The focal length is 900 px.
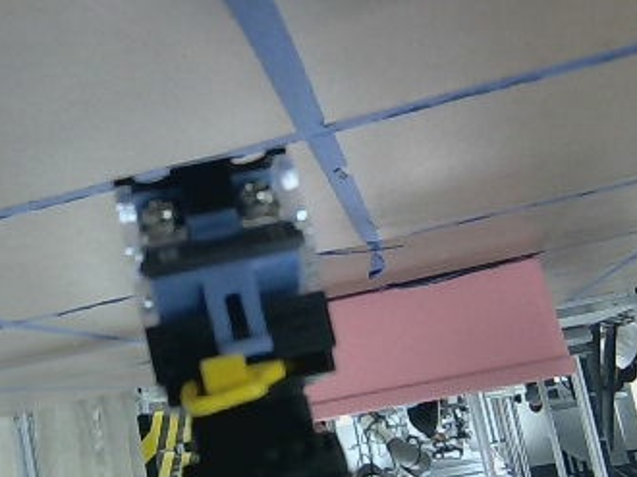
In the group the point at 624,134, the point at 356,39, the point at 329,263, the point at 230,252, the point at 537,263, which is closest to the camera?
the point at 230,252

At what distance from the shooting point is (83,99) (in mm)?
233

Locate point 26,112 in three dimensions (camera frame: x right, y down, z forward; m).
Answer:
(-0.077, -0.033, 0.234)

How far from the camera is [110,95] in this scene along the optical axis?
23.5 centimetres

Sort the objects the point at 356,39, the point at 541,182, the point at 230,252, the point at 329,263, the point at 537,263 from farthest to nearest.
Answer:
the point at 537,263, the point at 329,263, the point at 541,182, the point at 356,39, the point at 230,252

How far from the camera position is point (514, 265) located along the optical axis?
2.510 ft

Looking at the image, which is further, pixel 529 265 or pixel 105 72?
pixel 529 265

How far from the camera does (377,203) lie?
42.5cm

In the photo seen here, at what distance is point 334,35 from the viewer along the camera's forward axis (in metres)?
0.231

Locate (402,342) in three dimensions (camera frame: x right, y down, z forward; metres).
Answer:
(0.070, 0.088, 0.766)

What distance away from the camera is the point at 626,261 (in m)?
0.963

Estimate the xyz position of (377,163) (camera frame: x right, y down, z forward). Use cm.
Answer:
(2.3, -2.9, 35.9)

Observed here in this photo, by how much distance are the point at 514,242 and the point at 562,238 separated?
45mm

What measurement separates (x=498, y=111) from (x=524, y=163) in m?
0.090

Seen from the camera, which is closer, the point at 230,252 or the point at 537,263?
the point at 230,252

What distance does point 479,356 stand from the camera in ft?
2.471

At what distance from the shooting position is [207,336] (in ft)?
0.452

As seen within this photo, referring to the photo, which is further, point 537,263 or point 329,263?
point 537,263

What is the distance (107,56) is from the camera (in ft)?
0.694

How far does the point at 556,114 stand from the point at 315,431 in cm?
24.0

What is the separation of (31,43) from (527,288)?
0.616 m

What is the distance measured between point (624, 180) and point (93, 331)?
0.380m

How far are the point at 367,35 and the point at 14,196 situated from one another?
13.9 cm
